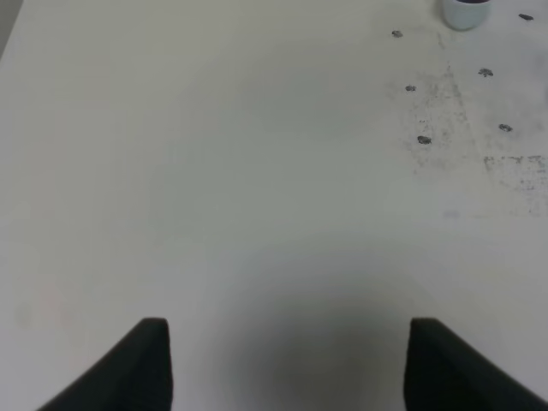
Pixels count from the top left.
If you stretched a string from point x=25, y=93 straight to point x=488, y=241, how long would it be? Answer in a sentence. The vector from point x=25, y=93 to point x=488, y=241 has a length of 17.2 inches.
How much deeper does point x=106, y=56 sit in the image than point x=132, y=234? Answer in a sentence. The camera's distance to point x=106, y=56 is greater than its distance to point x=132, y=234 by 4.6 inches.
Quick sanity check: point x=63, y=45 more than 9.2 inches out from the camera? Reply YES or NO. YES
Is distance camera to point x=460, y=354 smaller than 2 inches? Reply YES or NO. NO
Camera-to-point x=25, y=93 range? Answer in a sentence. Point x=25, y=93 appears at a camera distance of 19.8 inches.
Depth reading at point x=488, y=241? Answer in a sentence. Seen from the camera, point x=488, y=241 lies at a depth of 15.7 inches.
